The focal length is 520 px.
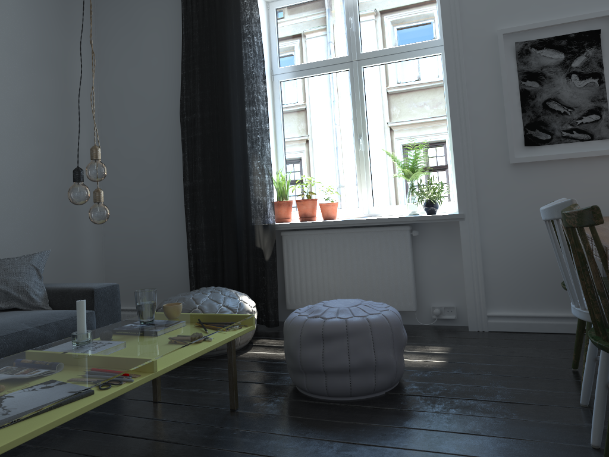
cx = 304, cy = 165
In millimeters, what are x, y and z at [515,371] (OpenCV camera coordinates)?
(1046, 1017, 2599)

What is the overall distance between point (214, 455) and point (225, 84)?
283 cm

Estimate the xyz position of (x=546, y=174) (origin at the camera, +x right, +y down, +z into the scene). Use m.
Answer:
(1.54, 0.05, 3.33)

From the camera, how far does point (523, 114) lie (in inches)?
134

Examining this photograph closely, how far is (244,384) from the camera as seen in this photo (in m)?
2.66

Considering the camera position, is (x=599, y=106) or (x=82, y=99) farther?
(x=82, y=99)

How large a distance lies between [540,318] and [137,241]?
3216mm

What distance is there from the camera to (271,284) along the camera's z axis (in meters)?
3.87

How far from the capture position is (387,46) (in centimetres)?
429

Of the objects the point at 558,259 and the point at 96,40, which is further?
the point at 96,40

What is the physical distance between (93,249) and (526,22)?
389cm

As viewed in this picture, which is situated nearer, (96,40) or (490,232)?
(490,232)

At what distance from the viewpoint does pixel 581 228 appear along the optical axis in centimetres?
144

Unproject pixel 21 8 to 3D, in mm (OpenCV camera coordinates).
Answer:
(-2244, -1253, 4156)

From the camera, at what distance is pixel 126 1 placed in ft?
15.6

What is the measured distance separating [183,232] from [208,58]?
4.77 ft

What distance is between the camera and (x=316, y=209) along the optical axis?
14.6ft

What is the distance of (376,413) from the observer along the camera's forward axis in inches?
86.1

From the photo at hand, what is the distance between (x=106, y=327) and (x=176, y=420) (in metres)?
7.85

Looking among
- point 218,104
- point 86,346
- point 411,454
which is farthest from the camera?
point 86,346

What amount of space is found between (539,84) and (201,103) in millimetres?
2487

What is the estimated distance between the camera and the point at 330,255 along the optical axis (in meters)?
3.89

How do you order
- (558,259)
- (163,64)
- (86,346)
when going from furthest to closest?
(86,346), (163,64), (558,259)
